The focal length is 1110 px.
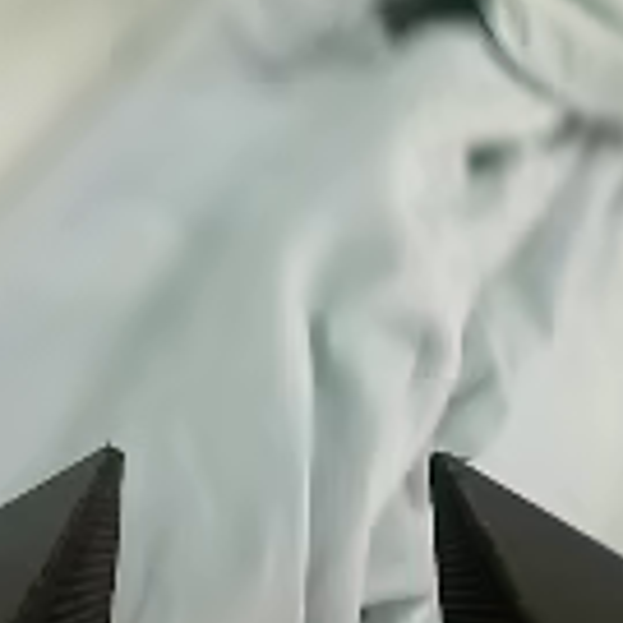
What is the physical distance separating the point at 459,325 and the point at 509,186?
2.01 inches

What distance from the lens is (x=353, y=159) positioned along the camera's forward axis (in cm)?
32.1

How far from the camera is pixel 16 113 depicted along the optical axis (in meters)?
0.240

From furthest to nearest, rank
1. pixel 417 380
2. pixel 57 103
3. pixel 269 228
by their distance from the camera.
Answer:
1. pixel 417 380
2. pixel 269 228
3. pixel 57 103

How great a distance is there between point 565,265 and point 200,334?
17.9cm

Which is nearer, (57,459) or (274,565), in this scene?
(57,459)

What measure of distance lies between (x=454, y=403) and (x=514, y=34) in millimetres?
129

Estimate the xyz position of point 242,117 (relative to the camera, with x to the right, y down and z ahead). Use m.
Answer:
(-0.018, -0.050, 0.286)

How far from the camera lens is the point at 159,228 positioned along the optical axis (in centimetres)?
27.7

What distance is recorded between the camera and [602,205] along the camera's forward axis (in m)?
0.431

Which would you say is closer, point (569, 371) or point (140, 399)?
point (140, 399)

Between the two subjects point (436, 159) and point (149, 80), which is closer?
point (149, 80)

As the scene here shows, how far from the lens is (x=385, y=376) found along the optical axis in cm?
35.9

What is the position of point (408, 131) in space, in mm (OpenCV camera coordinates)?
(29, -54, 335)

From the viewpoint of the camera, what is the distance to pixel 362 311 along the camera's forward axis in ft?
1.129

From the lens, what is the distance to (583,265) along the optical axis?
0.432 m

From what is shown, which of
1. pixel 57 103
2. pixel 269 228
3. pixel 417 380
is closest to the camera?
pixel 57 103

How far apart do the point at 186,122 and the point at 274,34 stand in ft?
0.115

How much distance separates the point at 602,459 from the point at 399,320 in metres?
0.175

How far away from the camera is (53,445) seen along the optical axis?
27.2cm

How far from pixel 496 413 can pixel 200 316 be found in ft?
0.526

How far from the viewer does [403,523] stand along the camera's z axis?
38.8 centimetres

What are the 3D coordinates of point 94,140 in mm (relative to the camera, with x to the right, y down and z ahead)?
(-50, -39, 256)
